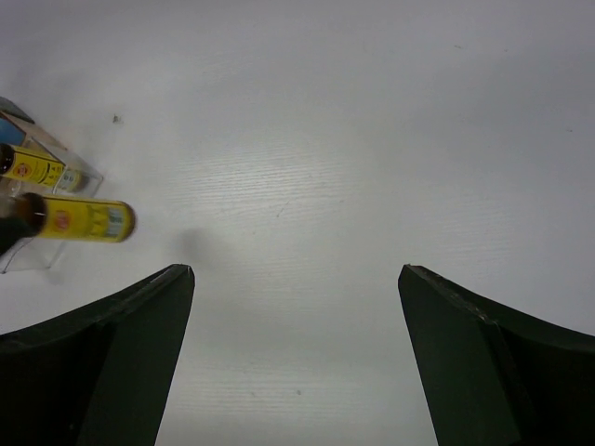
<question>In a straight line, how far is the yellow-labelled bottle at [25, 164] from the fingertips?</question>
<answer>Looks like 16.2 in.</answer>
